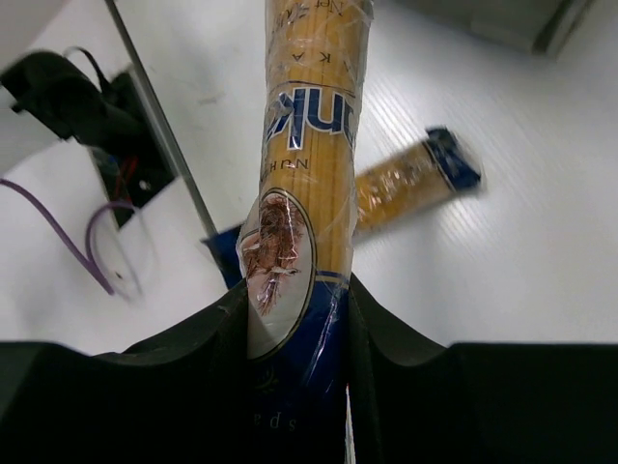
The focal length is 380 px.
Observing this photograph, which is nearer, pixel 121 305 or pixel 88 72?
pixel 121 305

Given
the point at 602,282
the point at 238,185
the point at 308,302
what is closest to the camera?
the point at 308,302

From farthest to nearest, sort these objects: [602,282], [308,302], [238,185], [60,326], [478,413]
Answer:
[60,326]
[238,185]
[602,282]
[308,302]
[478,413]

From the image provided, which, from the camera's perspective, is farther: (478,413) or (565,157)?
(565,157)

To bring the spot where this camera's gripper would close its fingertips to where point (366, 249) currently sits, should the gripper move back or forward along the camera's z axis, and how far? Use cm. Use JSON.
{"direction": "forward", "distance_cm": 22.6}

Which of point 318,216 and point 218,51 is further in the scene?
point 218,51

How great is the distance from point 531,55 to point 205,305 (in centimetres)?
41.5

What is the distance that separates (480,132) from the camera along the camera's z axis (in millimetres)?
345

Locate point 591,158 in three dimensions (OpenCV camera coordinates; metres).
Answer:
(0.227, -0.059, 0.310)

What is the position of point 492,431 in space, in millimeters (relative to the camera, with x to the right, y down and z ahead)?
(14, 16, 30)

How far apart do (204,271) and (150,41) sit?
0.337 metres

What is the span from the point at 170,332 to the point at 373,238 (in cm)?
30.0

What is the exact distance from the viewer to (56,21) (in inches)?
23.59

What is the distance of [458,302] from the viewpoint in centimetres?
33.8

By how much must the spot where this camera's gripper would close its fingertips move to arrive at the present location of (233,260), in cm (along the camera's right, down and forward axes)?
(-8.1, 1.3, 24.0)

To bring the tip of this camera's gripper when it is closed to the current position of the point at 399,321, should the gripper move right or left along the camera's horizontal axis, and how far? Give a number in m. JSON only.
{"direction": "right", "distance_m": 0.026}

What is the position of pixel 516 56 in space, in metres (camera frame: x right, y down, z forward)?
(0.180, -0.156, 0.340)

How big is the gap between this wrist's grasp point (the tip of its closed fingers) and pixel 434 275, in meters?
0.230

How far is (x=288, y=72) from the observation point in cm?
13.6

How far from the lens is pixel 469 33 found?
1.172ft

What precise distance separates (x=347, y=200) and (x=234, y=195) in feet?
1.091

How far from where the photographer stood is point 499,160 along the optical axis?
33.6cm

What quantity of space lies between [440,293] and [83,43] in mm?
621

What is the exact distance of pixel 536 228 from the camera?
1.049 feet

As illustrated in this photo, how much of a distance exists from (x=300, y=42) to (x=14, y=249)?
2.168 ft

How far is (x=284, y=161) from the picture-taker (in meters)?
0.127

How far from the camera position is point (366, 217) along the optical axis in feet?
1.143
